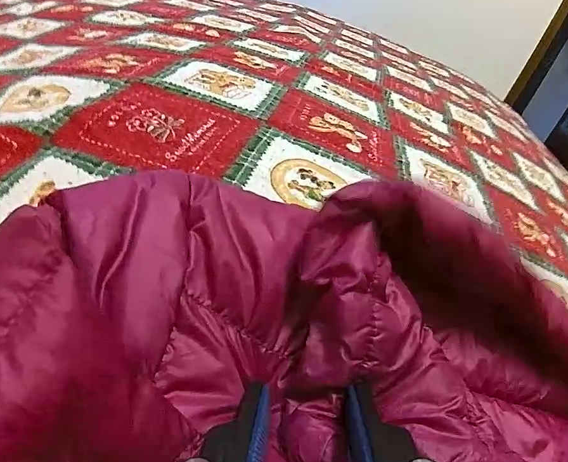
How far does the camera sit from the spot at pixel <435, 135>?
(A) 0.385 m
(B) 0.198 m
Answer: A
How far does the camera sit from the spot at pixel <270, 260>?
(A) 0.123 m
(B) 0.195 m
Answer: A
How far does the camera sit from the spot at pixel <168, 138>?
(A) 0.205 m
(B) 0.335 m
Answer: A
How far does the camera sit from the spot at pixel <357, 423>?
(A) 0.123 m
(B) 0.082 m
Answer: B
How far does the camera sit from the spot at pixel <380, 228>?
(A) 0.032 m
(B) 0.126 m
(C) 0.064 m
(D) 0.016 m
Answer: B
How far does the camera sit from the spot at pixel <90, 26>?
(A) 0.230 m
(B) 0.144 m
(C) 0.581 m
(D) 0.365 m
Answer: D
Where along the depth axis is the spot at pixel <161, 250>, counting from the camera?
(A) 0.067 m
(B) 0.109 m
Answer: B
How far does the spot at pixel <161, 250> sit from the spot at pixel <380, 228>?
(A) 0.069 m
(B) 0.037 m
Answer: A
